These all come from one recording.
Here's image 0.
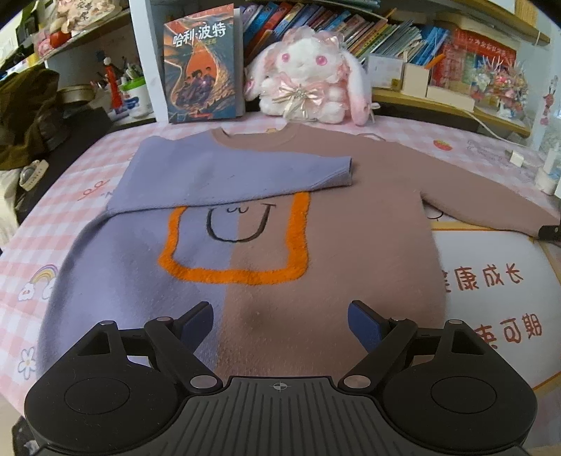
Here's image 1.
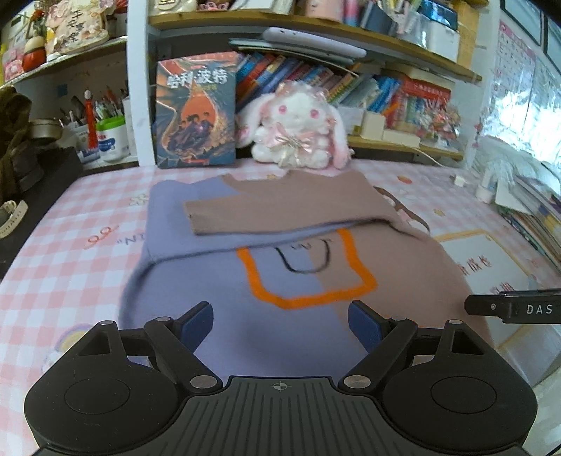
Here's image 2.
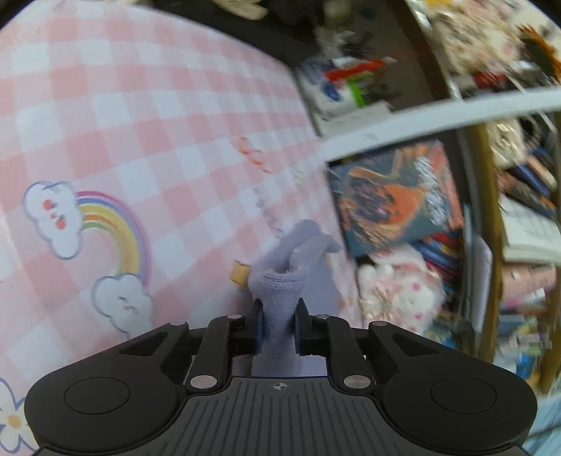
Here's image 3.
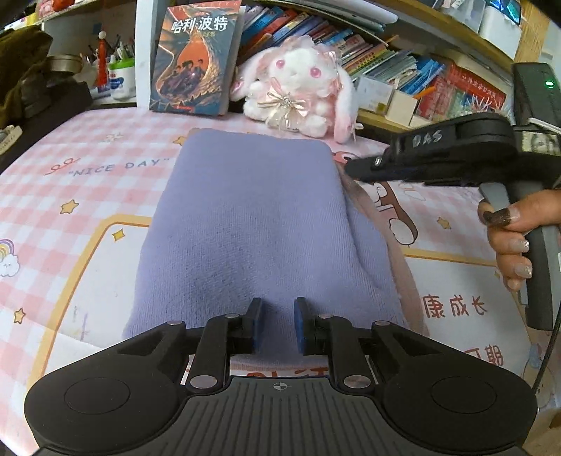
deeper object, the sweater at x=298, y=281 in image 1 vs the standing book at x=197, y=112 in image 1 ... standing book
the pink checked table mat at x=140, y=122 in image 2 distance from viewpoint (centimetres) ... 14.5
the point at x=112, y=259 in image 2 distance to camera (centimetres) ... 12.0
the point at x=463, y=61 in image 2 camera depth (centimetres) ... 30.3
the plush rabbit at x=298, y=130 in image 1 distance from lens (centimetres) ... 47.8
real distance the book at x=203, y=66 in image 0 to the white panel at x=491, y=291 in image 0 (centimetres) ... 55.2
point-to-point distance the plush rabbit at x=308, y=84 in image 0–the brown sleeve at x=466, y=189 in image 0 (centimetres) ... 29.8
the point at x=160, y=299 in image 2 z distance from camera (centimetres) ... 14.3
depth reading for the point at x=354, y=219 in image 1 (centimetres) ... 34.2
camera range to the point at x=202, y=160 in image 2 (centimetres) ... 19.6
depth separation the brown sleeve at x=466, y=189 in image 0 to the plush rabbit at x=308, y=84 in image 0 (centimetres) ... 10.0
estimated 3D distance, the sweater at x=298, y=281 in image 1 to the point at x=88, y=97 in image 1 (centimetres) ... 58.3
